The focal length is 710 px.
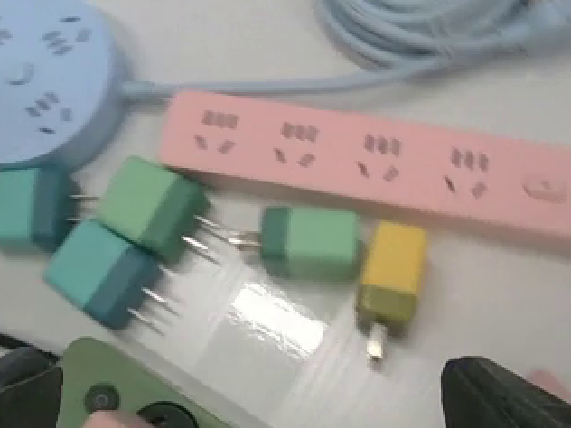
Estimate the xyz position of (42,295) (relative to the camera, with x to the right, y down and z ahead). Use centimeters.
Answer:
(-13.2, 4.4, 37.7)

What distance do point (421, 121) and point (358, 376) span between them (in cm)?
14.0

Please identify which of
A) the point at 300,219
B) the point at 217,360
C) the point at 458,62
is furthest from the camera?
the point at 458,62

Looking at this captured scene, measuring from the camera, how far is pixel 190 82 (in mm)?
411

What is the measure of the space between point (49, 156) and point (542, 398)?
0.317 m

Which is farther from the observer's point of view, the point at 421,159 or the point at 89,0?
the point at 89,0

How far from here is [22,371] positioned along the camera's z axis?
0.128 m

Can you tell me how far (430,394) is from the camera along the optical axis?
33.7 centimetres

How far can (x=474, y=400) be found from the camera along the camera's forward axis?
129 mm

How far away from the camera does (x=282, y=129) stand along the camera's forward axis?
363 mm

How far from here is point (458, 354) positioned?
34.2 centimetres

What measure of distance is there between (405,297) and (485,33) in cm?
14.9

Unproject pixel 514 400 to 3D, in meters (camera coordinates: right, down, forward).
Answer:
(0.037, 0.030, 0.113)

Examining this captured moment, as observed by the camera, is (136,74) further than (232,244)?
Yes

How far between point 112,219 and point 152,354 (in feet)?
0.237

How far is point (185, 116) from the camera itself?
372 millimetres

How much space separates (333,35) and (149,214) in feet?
0.485

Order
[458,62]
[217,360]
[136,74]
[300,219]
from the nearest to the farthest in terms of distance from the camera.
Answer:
[300,219], [217,360], [458,62], [136,74]

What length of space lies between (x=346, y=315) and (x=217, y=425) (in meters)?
0.085

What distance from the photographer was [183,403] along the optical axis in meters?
0.321

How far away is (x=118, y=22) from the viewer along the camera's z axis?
1.411ft

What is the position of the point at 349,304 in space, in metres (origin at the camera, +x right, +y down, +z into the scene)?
(0.032, 0.046, 0.357)

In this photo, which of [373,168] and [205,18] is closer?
[373,168]
